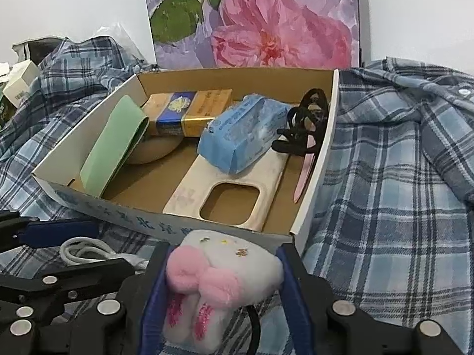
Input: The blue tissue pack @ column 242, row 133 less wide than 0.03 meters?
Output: No
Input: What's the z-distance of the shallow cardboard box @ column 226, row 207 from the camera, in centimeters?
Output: Approximately 20.3 centimeters
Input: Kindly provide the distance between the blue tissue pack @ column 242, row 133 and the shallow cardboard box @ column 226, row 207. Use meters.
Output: Approximately 0.051 meters
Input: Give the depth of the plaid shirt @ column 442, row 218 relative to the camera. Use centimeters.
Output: Approximately 15.7 centimeters
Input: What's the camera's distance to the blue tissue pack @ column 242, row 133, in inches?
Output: Approximately 8.1 inches
